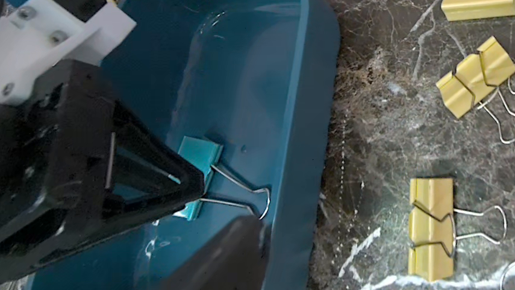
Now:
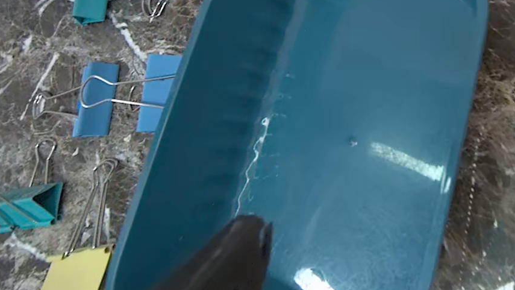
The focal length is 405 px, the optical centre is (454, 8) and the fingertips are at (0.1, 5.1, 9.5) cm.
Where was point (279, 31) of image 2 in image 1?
[179, 73]
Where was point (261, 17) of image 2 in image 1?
[161, 65]
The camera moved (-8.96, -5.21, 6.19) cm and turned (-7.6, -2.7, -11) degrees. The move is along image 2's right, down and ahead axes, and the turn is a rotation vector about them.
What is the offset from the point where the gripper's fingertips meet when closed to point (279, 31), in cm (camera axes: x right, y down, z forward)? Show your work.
Same point in image 1: (179, 73)
Lens distortion: small
Without the rotation = (179, 73) rotated by (7.6, 2.7, 11) degrees = (205, -32)
Disparity in x = 205 - 279 = -74 px
Pixels from centre = 205 - 454 = -249 px
Depth = (focal length * move right - pixels from centre * move ahead) / disparity = (405 * (-8.96) - (-249) * 6.19) / (-74) = (-3628.8 - (-1541.31)) / (-74) = -2087.49 / (-74) = 28.2 cm
Right of the camera: about -12.2 cm
Down from the camera: about 1.4 cm
From the fingertips = (right, down, depth) - fingertips = (-12.2, 1.4, 28.2) - (0.1, 5.1, 9.5) = (-12.3, -3.7, 18.7) cm
Would closing now pinch that exact spot? no
